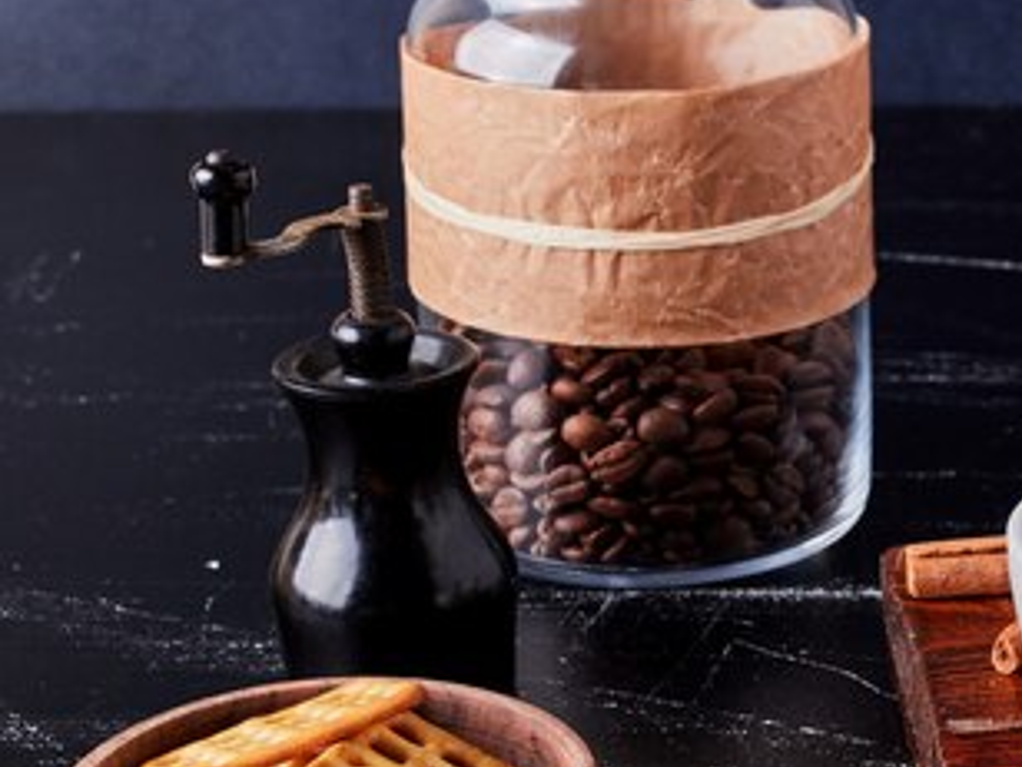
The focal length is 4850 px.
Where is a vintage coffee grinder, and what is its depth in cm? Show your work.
Position in the image: (376, 469)
Edges: (243, 164), (436, 675)
Size in the image = sqrt((436 - 243)^2 + (675 - 164)^2) = 546 px
Physical size ≈ 12.0 cm
Distance from the camera = focal length * physical size / size in the image = 4850 * 12.0 / 546 = 106.6 cm
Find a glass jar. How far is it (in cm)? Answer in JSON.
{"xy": [648, 220], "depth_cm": 115.3}
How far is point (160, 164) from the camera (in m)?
1.590
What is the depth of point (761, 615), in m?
1.179
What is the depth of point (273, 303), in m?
1.430
